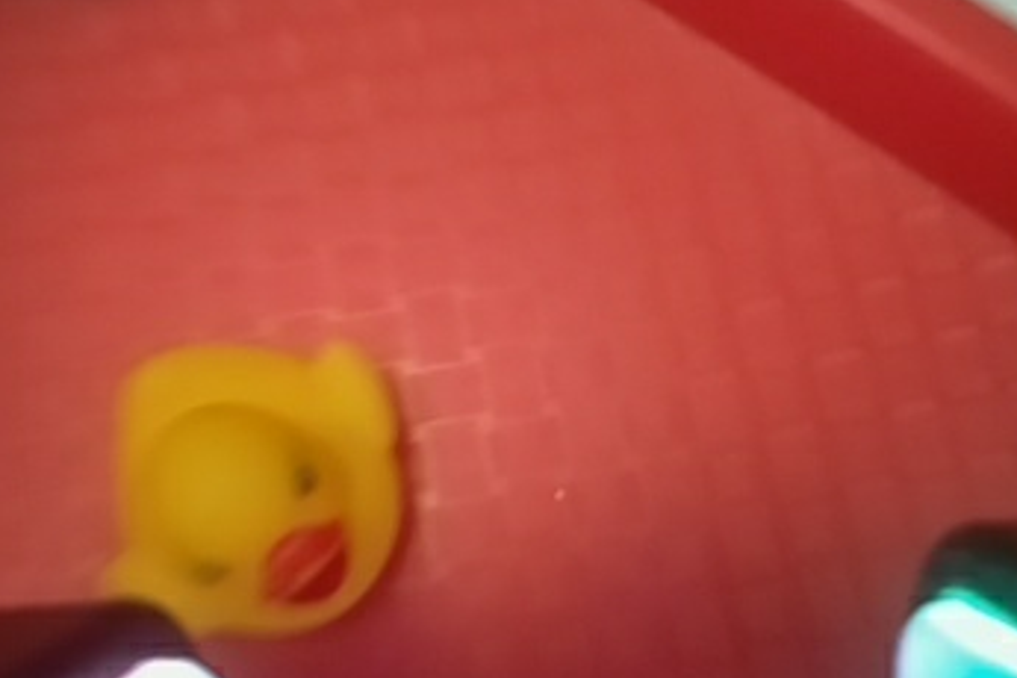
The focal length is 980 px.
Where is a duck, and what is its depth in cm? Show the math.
Location: (260, 467)
Edges: (251, 348), (257, 634)
Apparent size = √((257 − 251)² + (634 − 348)²) = 286 px
Physical size ≈ 3.1 cm
Distance = focal length × physical size / apparent size = 980 × 3.1 / 286 = 10.6 cm
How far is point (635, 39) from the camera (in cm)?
13.2
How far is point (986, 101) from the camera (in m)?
0.118
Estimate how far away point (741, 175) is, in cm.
12.9
